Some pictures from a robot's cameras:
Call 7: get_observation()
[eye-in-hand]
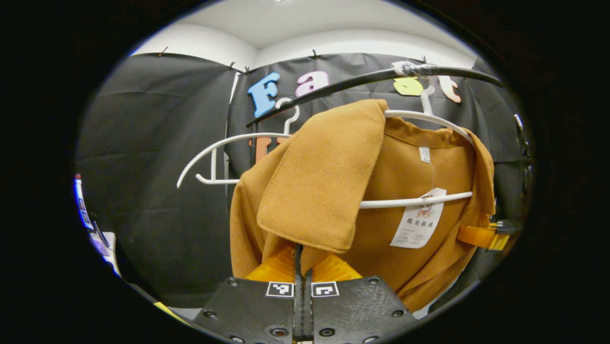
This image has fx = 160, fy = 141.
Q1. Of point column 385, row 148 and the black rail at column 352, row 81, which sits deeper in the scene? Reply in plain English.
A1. Of point column 385, row 148 and the black rail at column 352, row 81, the one with the larger depth is the black rail at column 352, row 81.

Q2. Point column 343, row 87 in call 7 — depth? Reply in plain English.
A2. The camera sees point column 343, row 87 in call 7 at a depth of 174 mm.

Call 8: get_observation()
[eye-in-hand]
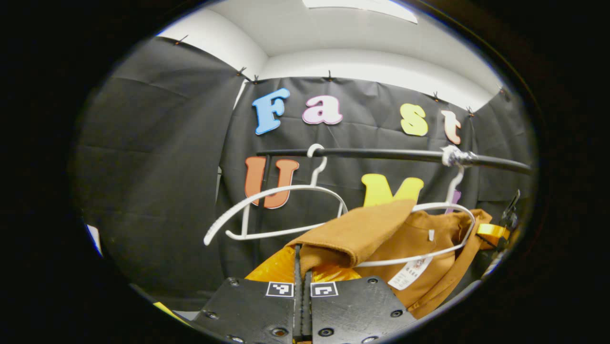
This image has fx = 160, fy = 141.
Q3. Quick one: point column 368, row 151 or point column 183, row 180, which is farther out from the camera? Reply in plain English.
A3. As for point column 183, row 180 and point column 368, row 151, the farther away is point column 183, row 180.

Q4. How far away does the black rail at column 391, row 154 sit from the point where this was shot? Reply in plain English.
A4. The estimated depth of the black rail at column 391, row 154 from the camera is 191 mm.

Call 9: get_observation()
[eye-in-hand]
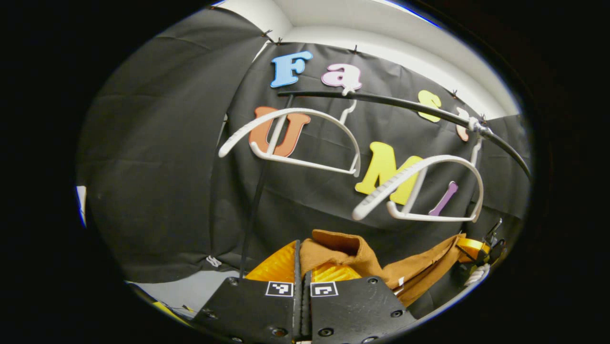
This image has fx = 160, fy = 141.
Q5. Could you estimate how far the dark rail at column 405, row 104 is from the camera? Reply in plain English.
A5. The distance between the lens and the dark rail at column 405, row 104 is 180 mm.

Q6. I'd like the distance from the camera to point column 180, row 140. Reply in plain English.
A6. Along the camera's viewing axis, point column 180, row 140 is 502 mm out.

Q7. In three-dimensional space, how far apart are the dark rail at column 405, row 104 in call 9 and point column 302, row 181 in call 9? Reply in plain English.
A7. The real-world distance between the dark rail at column 405, row 104 in call 9 and point column 302, row 181 in call 9 is approximately 571 mm.

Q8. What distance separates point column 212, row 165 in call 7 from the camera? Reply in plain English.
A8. Relative to the camera, point column 212, row 165 in call 7 sits at a depth of 192 mm.

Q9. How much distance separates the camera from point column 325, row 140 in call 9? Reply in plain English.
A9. The camera sees point column 325, row 140 in call 9 at a depth of 695 mm.

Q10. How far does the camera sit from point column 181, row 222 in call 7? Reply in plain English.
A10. The distance between the camera and point column 181, row 222 in call 7 comes out to 566 mm.

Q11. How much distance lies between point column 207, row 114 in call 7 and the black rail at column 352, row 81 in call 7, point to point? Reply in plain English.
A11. A string stretched from point column 207, row 114 in call 7 to the black rail at column 352, row 81 in call 7 would measure 861 mm.

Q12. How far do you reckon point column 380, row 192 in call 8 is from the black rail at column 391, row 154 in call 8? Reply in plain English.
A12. The straight-line distance between point column 380, row 192 in call 8 and the black rail at column 391, row 154 in call 8 is 522 mm.

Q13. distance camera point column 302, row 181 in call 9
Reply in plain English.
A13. Seen from the camera, point column 302, row 181 in call 9 lies at a depth of 702 mm.

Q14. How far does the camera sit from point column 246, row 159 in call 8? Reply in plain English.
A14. The range from the camera to point column 246, row 159 in call 8 is 800 mm.

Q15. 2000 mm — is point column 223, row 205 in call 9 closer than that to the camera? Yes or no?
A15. yes

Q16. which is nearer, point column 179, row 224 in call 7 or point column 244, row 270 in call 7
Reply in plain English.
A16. Between point column 179, row 224 in call 7 and point column 244, row 270 in call 7, the one that comes first in depth is point column 244, row 270 in call 7.

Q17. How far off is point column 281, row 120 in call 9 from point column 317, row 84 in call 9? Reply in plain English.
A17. As the crow flies, point column 317, row 84 in call 9 to point column 281, row 120 in call 9 is 684 mm.

